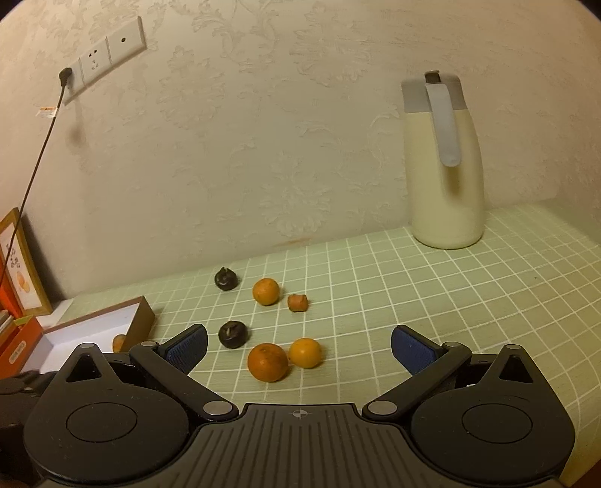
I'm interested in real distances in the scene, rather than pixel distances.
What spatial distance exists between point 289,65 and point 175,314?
0.47 meters

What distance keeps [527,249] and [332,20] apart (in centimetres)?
50.7

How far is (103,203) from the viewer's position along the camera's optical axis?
0.53 meters

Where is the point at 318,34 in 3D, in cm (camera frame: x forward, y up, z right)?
(37.1, 38.8, 3.1)

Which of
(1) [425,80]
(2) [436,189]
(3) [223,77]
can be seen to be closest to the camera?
(1) [425,80]

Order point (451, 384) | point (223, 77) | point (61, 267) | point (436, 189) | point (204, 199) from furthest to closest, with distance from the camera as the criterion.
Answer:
1. point (61, 267)
2. point (204, 199)
3. point (223, 77)
4. point (436, 189)
5. point (451, 384)

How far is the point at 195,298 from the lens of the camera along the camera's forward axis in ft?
1.55

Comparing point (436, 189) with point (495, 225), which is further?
point (495, 225)

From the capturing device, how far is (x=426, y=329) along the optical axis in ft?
0.94

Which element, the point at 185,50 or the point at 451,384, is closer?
the point at 451,384

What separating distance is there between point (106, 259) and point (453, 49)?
0.91m

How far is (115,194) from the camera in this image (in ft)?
1.70

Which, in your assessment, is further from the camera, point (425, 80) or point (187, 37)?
point (187, 37)

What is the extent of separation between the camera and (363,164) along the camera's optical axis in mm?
484

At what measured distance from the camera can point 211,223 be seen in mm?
550

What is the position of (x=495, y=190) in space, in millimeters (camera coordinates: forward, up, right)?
(478, 145, 411)

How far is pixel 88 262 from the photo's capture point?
1.983 feet

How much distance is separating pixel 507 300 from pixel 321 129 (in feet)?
1.31

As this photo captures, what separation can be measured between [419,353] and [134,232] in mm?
636

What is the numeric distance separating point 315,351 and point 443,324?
15.0cm

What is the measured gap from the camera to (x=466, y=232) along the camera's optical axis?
1.257ft

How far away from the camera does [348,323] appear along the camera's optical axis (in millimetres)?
333

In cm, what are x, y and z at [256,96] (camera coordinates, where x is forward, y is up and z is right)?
(43.2, 28.6, -7.8)
